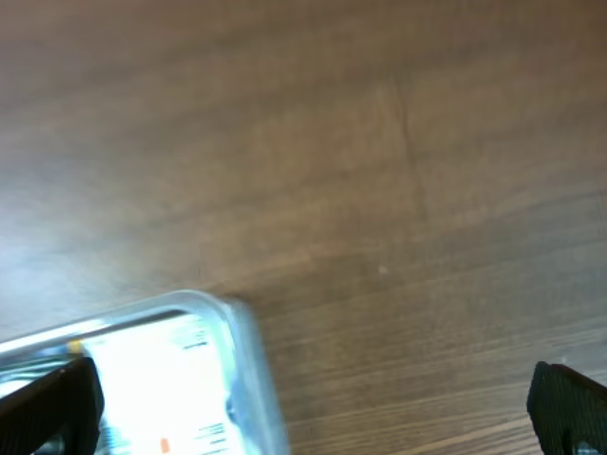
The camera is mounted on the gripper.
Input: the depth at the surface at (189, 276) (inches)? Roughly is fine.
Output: 11 inches
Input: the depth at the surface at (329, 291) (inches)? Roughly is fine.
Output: 11 inches
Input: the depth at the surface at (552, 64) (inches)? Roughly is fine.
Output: 11 inches
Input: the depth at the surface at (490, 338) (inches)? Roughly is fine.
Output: 10 inches
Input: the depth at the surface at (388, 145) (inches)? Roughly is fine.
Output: 11 inches
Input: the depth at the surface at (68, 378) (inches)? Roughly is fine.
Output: 3 inches
